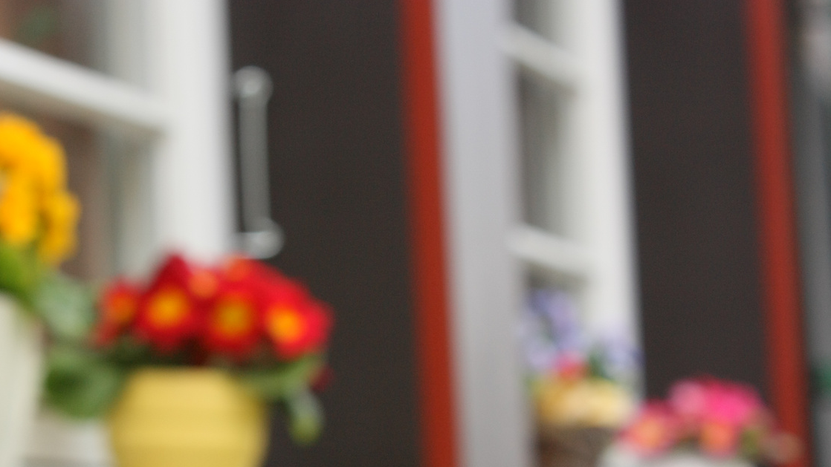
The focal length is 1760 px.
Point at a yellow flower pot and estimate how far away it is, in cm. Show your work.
Pixel: (188, 430)
Edge pixels: (108, 419), (265, 441)
Size in the image = sqrt((265 - 108)^2 + (441 - 419)^2) = 159 px
Real size ≈ 11.3 cm
Distance = focal length * real size / size in the image = 1760 * 11.3 / 159 = 125.1 cm
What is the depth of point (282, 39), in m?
1.60
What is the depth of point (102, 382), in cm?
127.8
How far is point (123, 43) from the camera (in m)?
1.58
